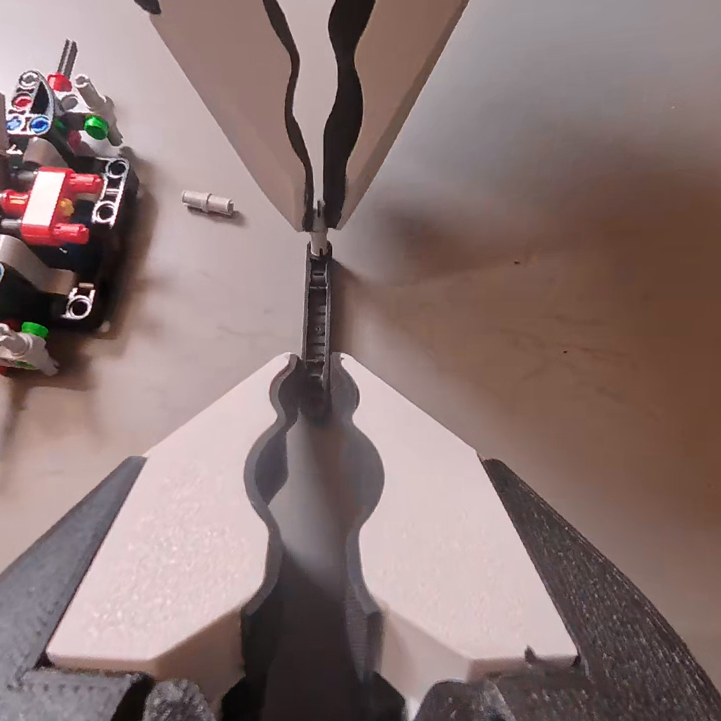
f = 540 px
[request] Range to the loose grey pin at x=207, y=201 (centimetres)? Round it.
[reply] 17
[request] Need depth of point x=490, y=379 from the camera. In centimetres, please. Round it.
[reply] 16
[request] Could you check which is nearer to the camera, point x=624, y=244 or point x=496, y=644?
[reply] point x=496, y=644
